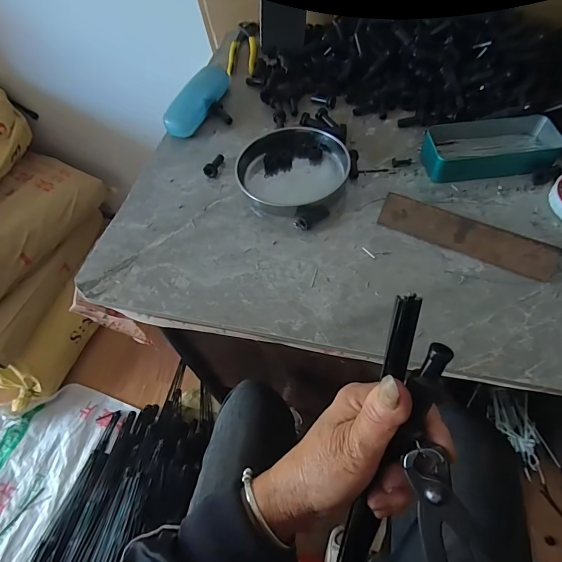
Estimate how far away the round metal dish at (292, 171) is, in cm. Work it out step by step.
Edge pixels: (235, 169), (350, 169)
Real span across the view ≈ 14.7 cm
Span in the image = 350 - 235 = 115 px
Focal length ≈ 370 px
Distance from the camera = focal length × real span / span in the image = 370 × 14.7 / 115 = 47.3 cm
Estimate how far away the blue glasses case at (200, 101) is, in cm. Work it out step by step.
Edge pixels: (222, 67), (169, 134)
Real span across the view ≈ 13.0 cm
Span in the image = √((222 - 169)² + (134 - 67)²) = 85 px
Distance from the camera = focal length × real span / span in the image = 370 × 13.0 / 85 = 56.6 cm
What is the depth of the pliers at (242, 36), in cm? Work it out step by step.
Edge pixels: (255, 22), (248, 74)
Real span across the view ≈ 9.3 cm
Span in the image = √((255 - 248)² + (74 - 22)²) = 52 px
Distance from the camera = focal length × real span / span in the image = 370 × 9.3 / 52 = 66.2 cm
